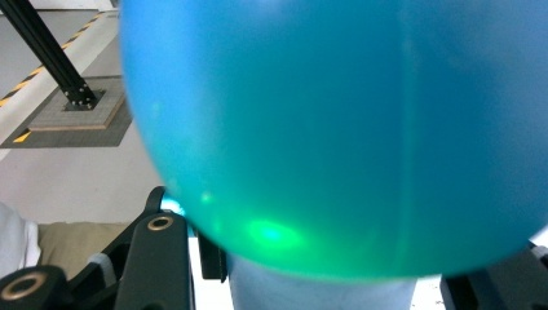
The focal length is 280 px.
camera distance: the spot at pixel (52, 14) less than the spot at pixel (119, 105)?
No
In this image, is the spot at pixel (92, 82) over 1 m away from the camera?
Yes
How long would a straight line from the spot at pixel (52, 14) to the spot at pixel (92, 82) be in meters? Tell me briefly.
~1.47 m
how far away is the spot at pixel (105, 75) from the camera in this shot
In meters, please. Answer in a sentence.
Its depth is about 1.71 m.
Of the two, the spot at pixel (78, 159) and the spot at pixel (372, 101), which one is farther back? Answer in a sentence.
The more distant is the spot at pixel (78, 159).
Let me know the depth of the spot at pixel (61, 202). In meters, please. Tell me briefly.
Estimated at 1.09 m.
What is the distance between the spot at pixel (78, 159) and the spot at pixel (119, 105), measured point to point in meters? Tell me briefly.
Roughly 0.37 m.
